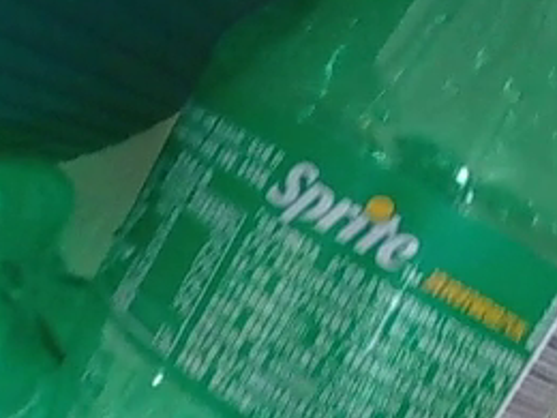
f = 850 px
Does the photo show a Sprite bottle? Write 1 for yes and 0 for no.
1
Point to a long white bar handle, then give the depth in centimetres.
I can't see the long white bar handle here.
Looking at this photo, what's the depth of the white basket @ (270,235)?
I can't tell, because I don't see any white basket.
